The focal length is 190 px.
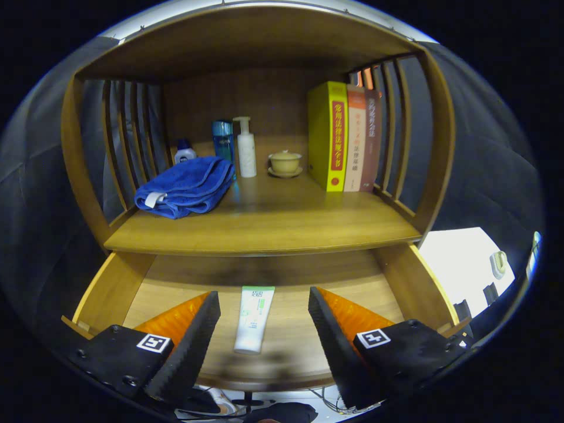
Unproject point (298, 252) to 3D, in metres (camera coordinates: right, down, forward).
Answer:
(0.022, 0.061, 0.242)

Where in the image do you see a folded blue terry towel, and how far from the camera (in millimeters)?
[184, 188], 308 millimeters

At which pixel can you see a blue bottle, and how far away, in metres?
(222, 140), 0.433 metres

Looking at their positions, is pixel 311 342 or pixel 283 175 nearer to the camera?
pixel 311 342

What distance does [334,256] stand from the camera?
39.3 cm

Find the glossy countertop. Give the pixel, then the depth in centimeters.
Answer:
(293,220), 30.3 centimeters

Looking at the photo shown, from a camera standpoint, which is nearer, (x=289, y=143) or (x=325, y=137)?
(x=325, y=137)

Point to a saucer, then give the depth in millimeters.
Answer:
(285, 175), 479 millimeters

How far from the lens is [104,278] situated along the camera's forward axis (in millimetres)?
193

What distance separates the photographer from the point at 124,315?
0.695 ft

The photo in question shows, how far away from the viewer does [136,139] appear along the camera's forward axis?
32.0 centimetres

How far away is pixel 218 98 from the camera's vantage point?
436 millimetres

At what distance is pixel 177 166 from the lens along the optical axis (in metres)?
0.365

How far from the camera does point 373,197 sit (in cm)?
39.2

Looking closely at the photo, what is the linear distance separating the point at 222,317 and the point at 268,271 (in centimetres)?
13.6

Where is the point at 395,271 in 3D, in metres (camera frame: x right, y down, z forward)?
(0.212, 0.121, 0.295)

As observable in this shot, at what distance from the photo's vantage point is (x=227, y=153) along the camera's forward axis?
1.493ft

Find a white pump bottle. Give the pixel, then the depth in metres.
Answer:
[246,147], 0.469 metres

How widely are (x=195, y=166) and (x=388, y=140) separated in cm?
40.1

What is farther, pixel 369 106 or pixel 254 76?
pixel 254 76

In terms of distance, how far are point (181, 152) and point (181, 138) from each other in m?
0.073

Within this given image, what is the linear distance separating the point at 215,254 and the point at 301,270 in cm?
18.7
